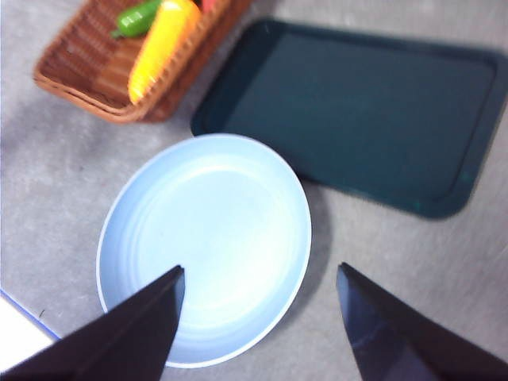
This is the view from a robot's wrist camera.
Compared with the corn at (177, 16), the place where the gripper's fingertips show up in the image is lower.
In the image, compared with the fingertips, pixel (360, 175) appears higher.
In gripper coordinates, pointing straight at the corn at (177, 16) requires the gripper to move up.
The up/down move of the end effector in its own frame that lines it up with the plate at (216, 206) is 2.6 in down.
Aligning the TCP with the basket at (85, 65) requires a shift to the left.
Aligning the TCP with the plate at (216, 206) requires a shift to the left.
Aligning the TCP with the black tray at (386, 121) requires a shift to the right.
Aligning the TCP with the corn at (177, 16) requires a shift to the left.
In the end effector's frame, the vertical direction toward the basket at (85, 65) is up.
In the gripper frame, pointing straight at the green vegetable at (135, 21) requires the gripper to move up.
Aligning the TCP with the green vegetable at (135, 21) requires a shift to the left.
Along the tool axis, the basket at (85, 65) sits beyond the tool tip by 14.9 in.
